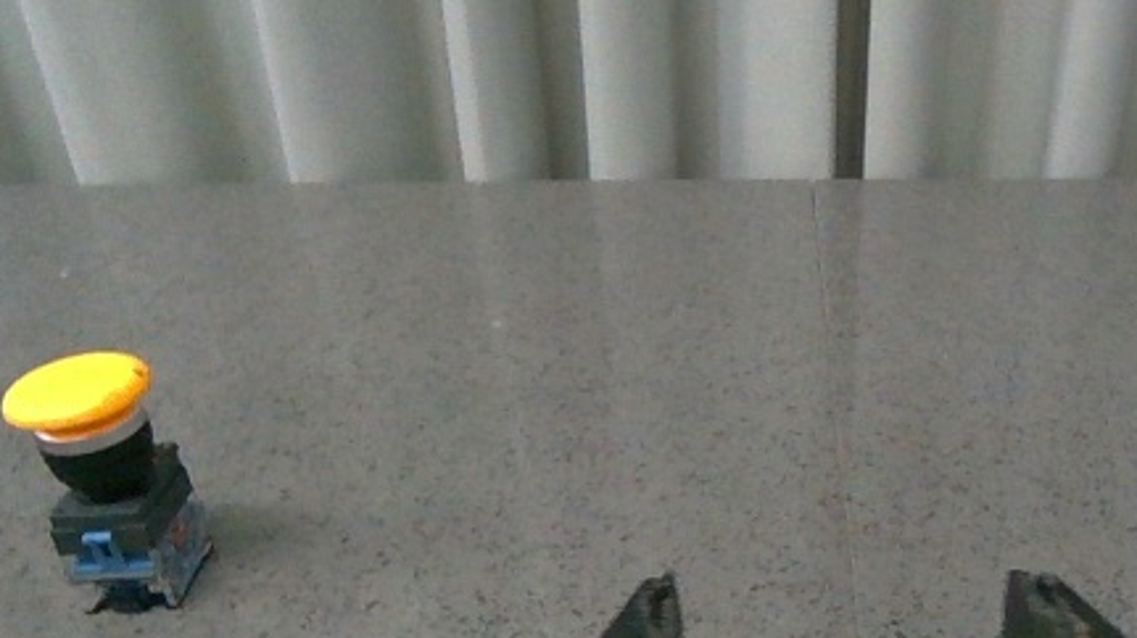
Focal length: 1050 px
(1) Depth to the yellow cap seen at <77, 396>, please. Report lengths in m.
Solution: 0.297 m
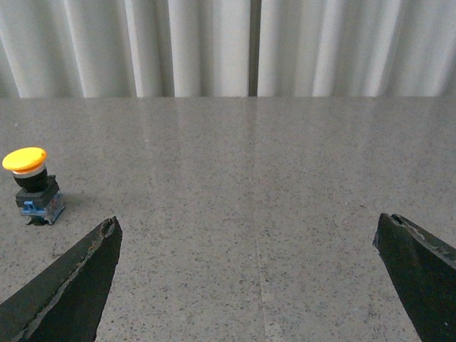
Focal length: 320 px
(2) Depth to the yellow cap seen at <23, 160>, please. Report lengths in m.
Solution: 0.300 m
